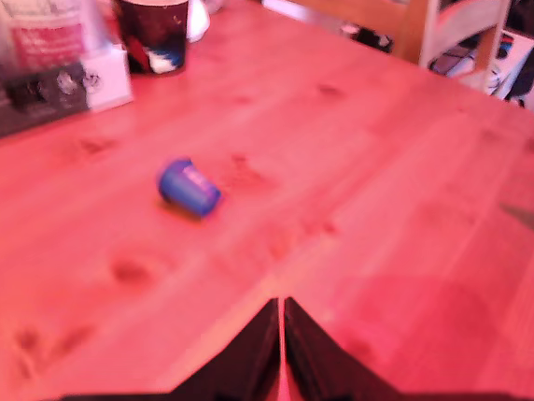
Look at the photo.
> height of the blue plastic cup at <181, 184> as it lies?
Roughly 3.2 cm.
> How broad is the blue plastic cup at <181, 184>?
Roughly 3.0 cm.
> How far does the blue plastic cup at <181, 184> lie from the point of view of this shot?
Roughly 30.6 cm.
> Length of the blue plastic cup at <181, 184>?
Roughly 4.4 cm.
